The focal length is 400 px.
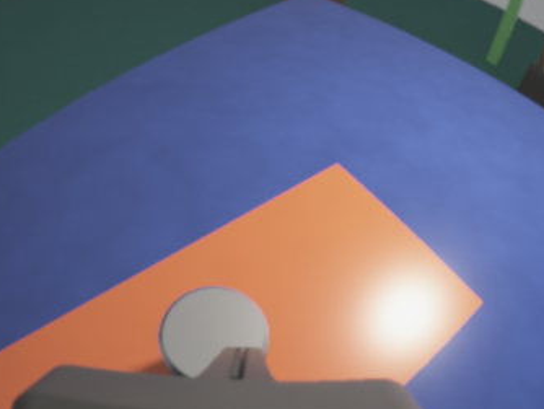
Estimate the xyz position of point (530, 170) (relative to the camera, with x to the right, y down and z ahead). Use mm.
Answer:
(404, -54, 538)

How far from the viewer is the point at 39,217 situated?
42.9cm

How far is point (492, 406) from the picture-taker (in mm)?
322

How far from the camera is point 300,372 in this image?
342 millimetres

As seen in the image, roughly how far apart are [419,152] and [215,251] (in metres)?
0.318

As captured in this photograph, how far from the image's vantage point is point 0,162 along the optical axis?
48.2 cm

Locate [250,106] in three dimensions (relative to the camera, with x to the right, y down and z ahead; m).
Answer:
(-0.032, -0.143, 0.574)

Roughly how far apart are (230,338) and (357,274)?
19.9 centimetres

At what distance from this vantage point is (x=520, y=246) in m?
0.446

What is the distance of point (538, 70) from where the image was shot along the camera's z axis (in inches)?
72.63

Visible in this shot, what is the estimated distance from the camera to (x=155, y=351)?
0.344m

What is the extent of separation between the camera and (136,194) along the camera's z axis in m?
0.460

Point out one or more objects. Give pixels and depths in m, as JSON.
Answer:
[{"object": "can", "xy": [209, 328], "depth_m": 0.252}]
